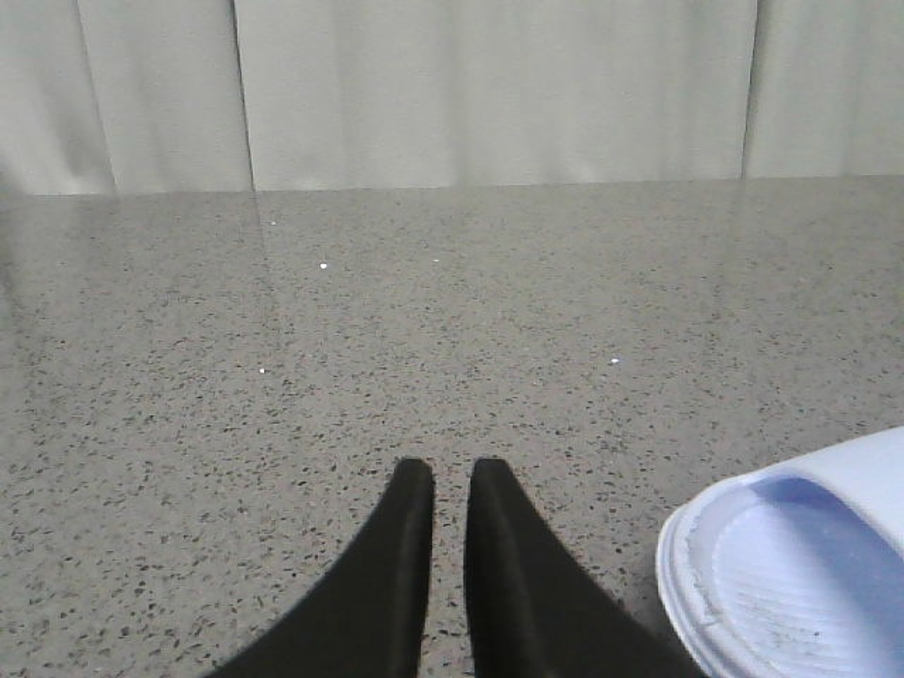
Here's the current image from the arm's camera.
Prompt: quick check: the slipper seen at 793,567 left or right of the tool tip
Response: Right.

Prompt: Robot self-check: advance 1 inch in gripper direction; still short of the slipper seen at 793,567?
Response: Yes.

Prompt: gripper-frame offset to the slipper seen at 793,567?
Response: 0.093 m right, then 0.060 m down, then 0.055 m forward.

